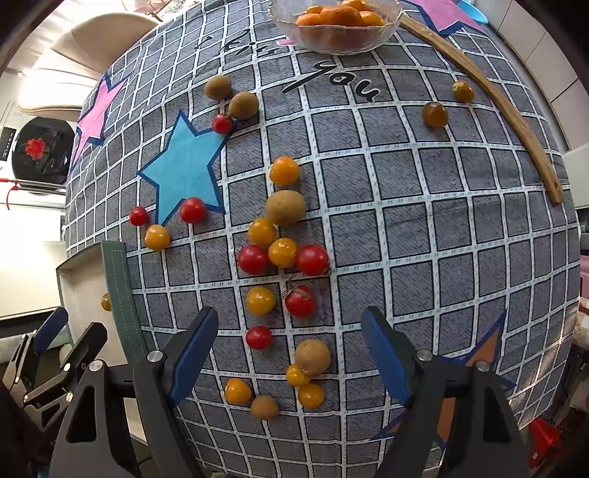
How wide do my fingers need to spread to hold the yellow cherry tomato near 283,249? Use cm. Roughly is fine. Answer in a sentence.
The physical width of the yellow cherry tomato near 283,249 comes out to 2 cm.
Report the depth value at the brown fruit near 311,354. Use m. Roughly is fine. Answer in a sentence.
Along the camera's viewing axis, the brown fruit near 311,354 is 0.14 m out.
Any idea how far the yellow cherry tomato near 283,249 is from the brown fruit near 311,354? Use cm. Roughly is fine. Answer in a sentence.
The straight-line distance between the yellow cherry tomato near 283,249 and the brown fruit near 311,354 is 8 cm.
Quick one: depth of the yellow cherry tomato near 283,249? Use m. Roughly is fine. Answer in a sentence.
The distance from the camera to the yellow cherry tomato near 283,249 is 0.15 m.
